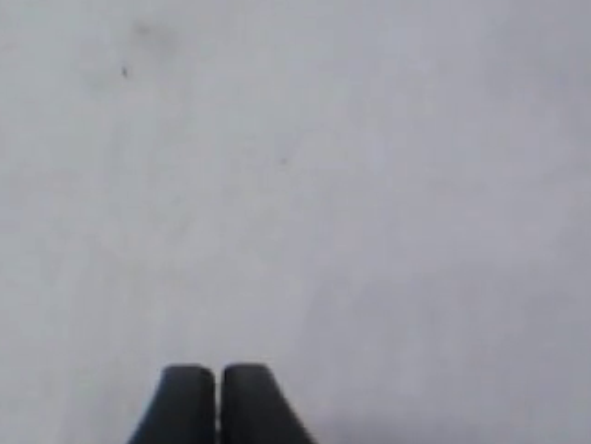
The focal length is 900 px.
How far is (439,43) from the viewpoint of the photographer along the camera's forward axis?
0.19 meters

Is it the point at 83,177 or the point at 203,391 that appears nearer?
the point at 203,391

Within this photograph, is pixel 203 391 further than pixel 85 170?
No

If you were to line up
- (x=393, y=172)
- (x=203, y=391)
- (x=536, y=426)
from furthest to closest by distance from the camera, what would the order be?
(x=393, y=172) > (x=536, y=426) > (x=203, y=391)

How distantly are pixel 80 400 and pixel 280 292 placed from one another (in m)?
0.04

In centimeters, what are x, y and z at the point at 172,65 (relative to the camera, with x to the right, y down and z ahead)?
(-2.7, -3.4, 19.4)

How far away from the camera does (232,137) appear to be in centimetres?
18.5

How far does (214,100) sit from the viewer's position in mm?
189

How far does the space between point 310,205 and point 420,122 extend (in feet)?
0.09

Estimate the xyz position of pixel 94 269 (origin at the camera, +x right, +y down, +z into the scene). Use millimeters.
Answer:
(-39, 9, 176)

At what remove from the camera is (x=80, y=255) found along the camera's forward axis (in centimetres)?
17.7

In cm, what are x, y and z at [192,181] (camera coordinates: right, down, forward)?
(-2.1, -0.8, 18.2)

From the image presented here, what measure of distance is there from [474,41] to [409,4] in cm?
1.6

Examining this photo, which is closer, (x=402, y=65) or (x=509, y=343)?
(x=509, y=343)

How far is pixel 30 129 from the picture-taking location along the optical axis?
0.625ft

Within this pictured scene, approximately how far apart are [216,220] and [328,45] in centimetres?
4.6

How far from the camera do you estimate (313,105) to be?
0.612ft

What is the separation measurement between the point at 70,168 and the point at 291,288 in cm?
5.4

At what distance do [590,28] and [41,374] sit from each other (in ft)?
0.42

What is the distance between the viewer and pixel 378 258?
0.17 m

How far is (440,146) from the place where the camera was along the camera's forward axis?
0.18 metres

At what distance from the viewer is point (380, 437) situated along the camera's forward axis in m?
0.16

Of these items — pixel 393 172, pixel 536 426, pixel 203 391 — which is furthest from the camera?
pixel 393 172
